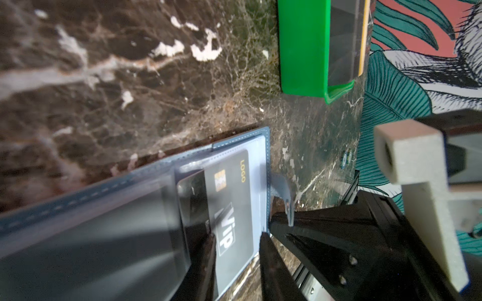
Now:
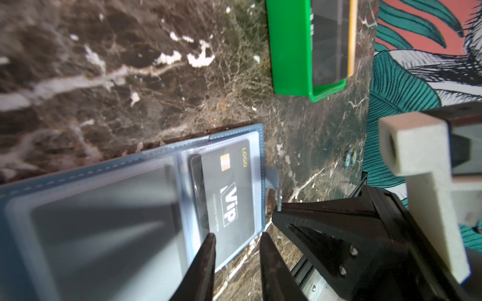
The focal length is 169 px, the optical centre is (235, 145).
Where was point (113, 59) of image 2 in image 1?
[98, 46]
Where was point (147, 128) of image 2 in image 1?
[143, 136]
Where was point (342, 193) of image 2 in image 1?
[337, 193]
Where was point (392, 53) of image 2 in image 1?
[385, 53]
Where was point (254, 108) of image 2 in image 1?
[261, 109]
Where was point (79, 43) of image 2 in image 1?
[49, 23]
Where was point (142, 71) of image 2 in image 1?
[136, 64]
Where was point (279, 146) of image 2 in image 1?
[284, 149]
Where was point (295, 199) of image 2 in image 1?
[298, 204]
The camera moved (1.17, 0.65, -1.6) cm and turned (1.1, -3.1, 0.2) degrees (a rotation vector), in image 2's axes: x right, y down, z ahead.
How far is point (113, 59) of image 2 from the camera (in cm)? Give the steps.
Match in image 1: (98, 46)
Lens distortion: small, but non-square pixels can throw off triangulation
Depth ≈ 8.0 cm
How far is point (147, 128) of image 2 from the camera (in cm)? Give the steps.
Match in image 1: (143, 136)
Lens distortion: small
Corrected for the turn = (143, 136) rotated by (-1.1, 3.1, -0.2) degrees = (155, 140)
Parallax in y = 140 − 128 = 12 px
Pixels from centre = 140 − 145 = -5 px
Depth = (focal length × move down − pixels from centre × move ahead) ÷ parallax = (169 × 0.65 − (-5) × (-1.6)) ÷ 12 = (109.85 − 8) ÷ 12 = 101.85 ÷ 12 = 8.5 cm
